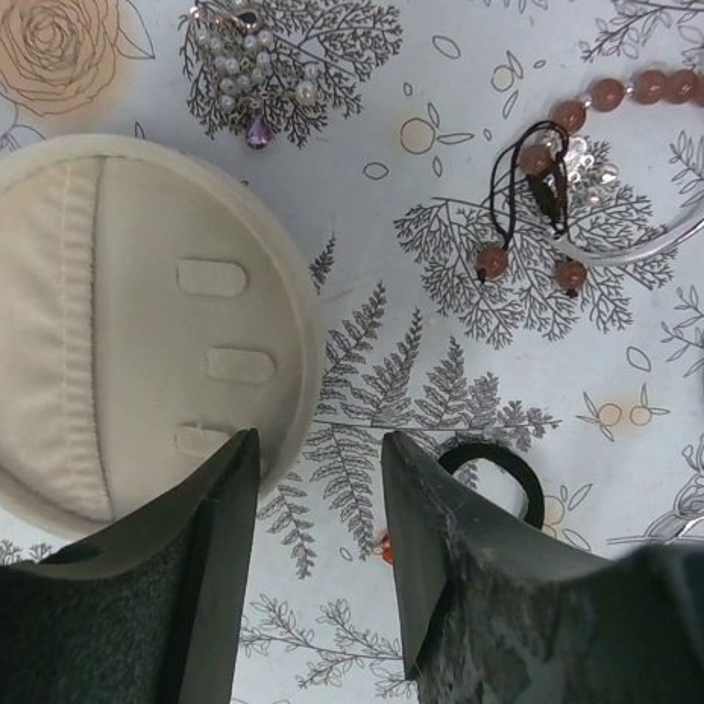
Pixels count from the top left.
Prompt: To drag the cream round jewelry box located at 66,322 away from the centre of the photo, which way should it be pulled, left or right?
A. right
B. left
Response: B

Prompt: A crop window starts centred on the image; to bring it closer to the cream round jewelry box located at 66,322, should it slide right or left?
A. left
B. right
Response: A

